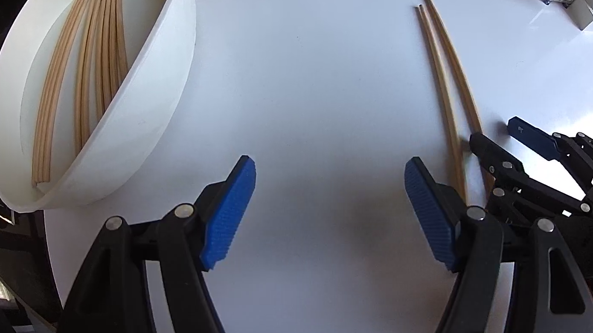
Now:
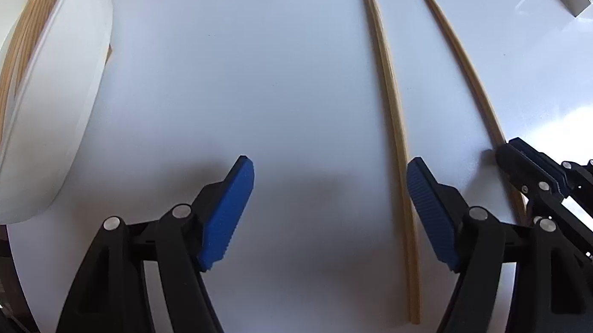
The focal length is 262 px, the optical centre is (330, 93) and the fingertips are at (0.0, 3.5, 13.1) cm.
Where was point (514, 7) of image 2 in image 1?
[526, 24]
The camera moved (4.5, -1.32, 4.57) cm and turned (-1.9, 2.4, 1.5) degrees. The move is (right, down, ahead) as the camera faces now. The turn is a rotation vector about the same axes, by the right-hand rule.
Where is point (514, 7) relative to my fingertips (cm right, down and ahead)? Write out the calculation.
Match in image 1: (526, 24)
Lens distortion: too large to triangulate
Estimated depth ≈ 21.7 cm
Right of the camera ≈ 19.5 cm
Down from the camera ≈ -9.1 cm
Offset = (right, down, depth) - fingertips = (19.5, -9.1, 21.7) - (0.0, 3.5, 13.1) = (19.5, -12.6, 8.6) cm
Between the fingers? no
